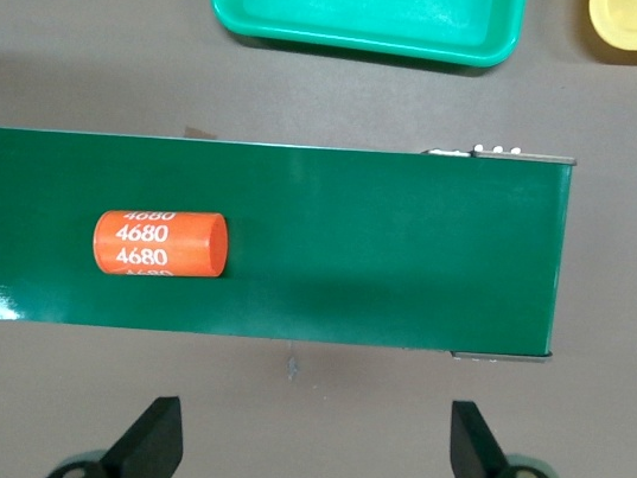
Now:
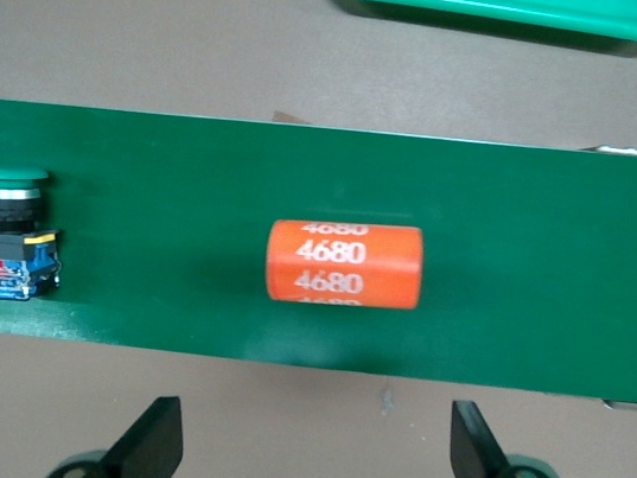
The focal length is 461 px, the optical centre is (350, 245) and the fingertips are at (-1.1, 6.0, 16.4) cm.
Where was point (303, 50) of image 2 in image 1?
[206, 76]
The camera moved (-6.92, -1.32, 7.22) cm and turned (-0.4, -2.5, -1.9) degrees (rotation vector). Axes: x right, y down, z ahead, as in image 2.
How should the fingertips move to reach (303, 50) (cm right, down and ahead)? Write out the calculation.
In image 1: (206, 76)
Lens distortion: small
Corrected for the turn = (206, 76) rotated by (0.4, 2.5, 1.9) degrees = (233, 70)
Shift in x = 233 - 303 = -70 px
Pixels from centre = 233 - 350 = -117 px
Depth = (focal length * move right - pixels from centre * move ahead) / shift = (461 * (-6.92) - (-117) * 7.22) / (-70) = (-3190.12 - (-844.74)) / (-70) = -2345.38 / (-70) = 33.5 cm
Right of the camera = (x - centre x) * depth / focal length = (303 - 350) * 33.5 / 461 = -3.4 cm
Down from the camera = (y - centre y) * depth / focal length = (50 - 245) * 33.5 / 461 = -14.2 cm
Offset = (right, down, depth) - fingertips = (-3.4, -14.2, 33.5) - (-1.1, 6.0, 16.4) = (-2.3, -20.2, 17.1) cm
Between the fingers? no
